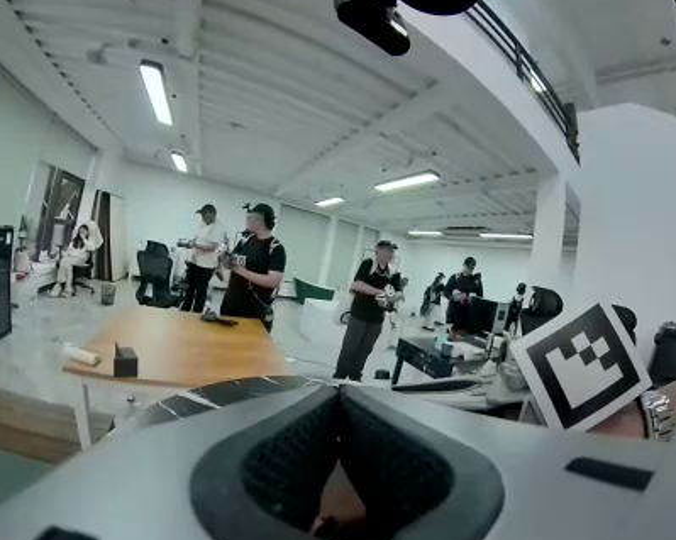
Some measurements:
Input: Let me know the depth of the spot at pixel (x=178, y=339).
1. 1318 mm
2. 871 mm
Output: 1.
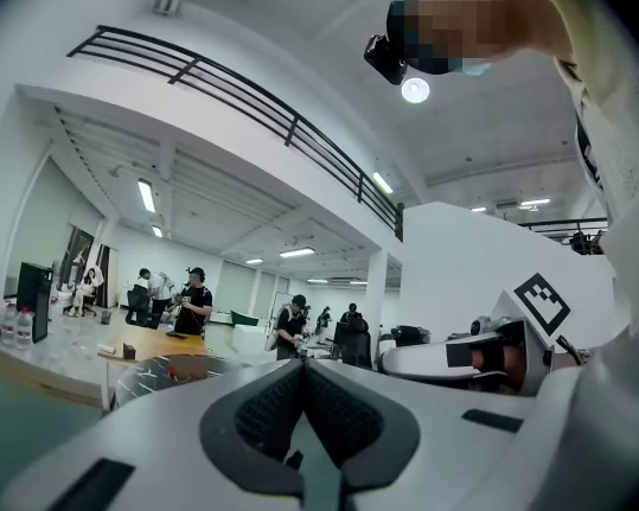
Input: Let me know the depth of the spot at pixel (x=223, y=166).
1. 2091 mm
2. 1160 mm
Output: 1.
